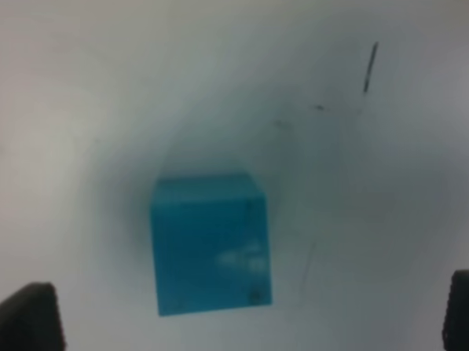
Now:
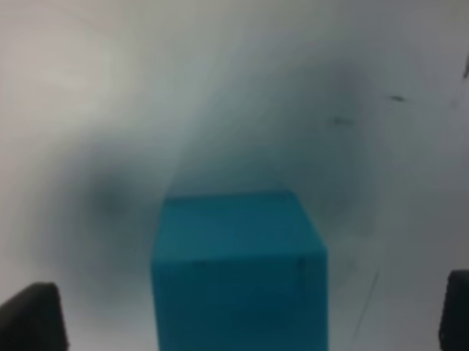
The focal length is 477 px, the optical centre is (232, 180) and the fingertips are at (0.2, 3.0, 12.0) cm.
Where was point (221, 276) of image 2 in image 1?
[198, 216]
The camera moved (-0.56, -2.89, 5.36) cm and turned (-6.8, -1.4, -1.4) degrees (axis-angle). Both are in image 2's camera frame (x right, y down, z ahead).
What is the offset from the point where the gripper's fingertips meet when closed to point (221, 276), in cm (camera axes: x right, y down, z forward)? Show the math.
In image 1: (198, 216)
Lens distortion: small
Corrected for the turn = (198, 216) rotated by (6.8, 1.4, 1.4) degrees = (210, 159)
Parallax in y = 159 - 276 = -117 px
Pixels from centre = 159 - 180 = -21 px
Depth = (focal length × move down - pixels from centre × move ahead) / parallax = (477 × (-2.89) - (-21) × 5.36) / (-117) = (-1378.53 - (-112.56)) / (-117) = -1265.97 / (-117) = 10.8 cm
Right of the camera = (x - centre x) × depth / focal length = (221 - 232) × 10.8 / 477 = -0.2 cm
Down from the camera = (y - centre y) × depth / focal length = (276 - 180) × 10.8 / 477 = 2.2 cm
Offset = (right, down, depth) - fingertips = (-0.2, 2.2, 10.8) - (0.2, 3.0, 12.0) = (-0.4, -0.8, -1.2) cm
Would the fingertips close on that exact spot? maybe
